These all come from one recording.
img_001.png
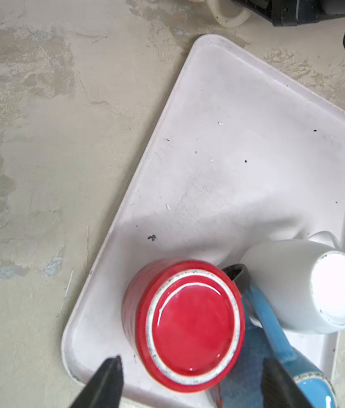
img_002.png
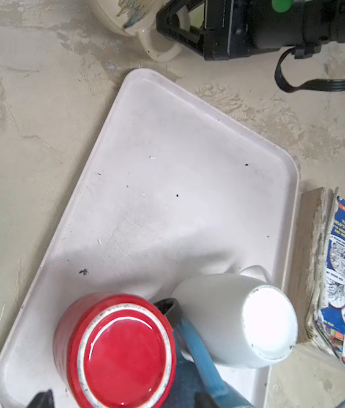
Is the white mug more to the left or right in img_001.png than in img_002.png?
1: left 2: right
2
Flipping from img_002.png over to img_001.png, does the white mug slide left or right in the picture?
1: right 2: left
1
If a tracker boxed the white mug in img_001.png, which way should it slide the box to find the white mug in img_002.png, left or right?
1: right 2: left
2
